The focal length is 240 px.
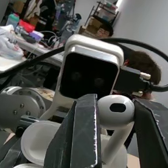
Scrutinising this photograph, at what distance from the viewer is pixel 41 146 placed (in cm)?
12.2

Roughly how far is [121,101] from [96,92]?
8.5 cm

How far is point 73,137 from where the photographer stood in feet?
0.22

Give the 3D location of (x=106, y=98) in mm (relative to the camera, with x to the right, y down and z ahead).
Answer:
(10, 6, 101)

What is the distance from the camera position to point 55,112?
0.661 feet

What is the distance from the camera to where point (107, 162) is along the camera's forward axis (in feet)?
0.41

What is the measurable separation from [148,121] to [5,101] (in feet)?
0.77

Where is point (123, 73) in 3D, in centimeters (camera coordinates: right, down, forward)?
(3.2, -0.9, 19.1)

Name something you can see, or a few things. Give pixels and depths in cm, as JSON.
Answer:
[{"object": "earbud", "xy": [114, 127], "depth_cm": 10.0}]

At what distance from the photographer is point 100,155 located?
0.06m

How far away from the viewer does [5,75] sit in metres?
0.29

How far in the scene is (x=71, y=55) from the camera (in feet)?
0.57

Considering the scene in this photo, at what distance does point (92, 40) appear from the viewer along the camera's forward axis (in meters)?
0.18

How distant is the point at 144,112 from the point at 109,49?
0.332ft
